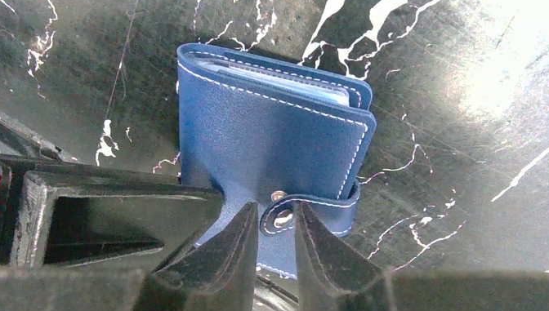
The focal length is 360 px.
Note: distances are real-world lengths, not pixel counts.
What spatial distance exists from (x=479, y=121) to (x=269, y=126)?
74mm

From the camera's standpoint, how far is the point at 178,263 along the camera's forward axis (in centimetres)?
8.5

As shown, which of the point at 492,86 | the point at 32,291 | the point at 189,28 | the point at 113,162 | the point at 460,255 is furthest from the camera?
the point at 113,162

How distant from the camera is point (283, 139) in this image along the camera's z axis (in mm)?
130

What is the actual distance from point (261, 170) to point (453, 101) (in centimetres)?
7.4

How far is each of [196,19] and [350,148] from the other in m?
0.075

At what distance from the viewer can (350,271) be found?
76 mm

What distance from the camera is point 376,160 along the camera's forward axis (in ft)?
0.478

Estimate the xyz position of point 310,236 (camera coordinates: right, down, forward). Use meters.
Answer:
(0.011, 0.024, 0.106)

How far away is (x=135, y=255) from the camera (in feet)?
0.430

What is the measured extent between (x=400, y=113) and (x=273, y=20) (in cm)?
5.7

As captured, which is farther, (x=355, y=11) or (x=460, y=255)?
(x=460, y=255)

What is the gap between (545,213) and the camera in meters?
0.135

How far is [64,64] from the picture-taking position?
168 mm

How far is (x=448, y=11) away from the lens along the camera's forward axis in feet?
0.352

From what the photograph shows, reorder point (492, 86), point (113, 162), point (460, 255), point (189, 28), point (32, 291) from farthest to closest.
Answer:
1. point (113, 162)
2. point (460, 255)
3. point (189, 28)
4. point (492, 86)
5. point (32, 291)

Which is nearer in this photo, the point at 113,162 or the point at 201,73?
the point at 201,73

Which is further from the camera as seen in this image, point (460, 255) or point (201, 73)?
point (460, 255)

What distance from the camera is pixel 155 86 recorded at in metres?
0.159

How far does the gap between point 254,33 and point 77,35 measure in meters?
0.083

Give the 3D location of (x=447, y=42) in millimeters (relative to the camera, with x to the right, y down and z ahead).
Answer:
(55, -36, 112)

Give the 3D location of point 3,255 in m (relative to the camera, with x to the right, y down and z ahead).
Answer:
(-0.075, 0.028, 0.098)

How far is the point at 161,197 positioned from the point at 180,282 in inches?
2.86
